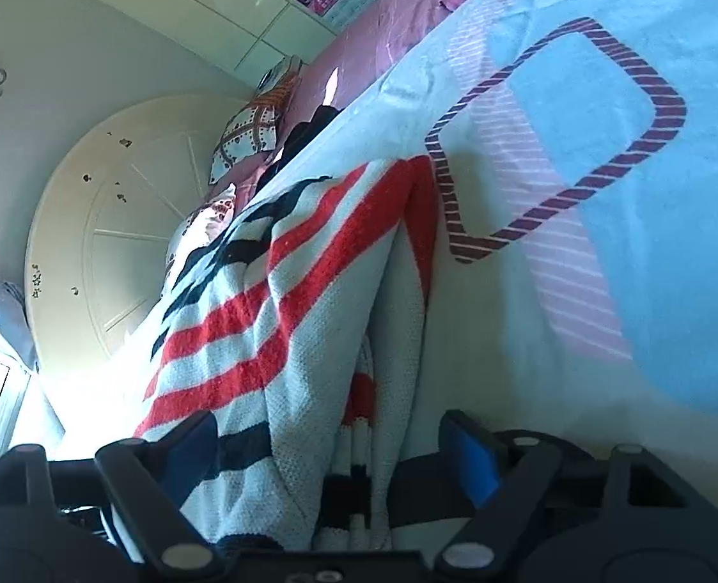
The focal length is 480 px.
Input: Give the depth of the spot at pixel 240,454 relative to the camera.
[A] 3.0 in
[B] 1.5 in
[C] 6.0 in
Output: [C] 6.0 in
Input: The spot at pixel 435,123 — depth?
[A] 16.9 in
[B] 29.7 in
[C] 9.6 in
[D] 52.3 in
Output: [C] 9.6 in
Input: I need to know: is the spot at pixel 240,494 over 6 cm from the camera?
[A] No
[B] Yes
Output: [B] Yes
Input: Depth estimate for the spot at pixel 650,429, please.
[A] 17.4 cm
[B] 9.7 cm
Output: [B] 9.7 cm
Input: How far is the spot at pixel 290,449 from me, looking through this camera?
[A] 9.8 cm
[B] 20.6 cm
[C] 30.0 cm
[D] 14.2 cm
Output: [D] 14.2 cm
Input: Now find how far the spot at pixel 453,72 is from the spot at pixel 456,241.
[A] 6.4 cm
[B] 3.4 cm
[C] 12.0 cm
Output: [C] 12.0 cm
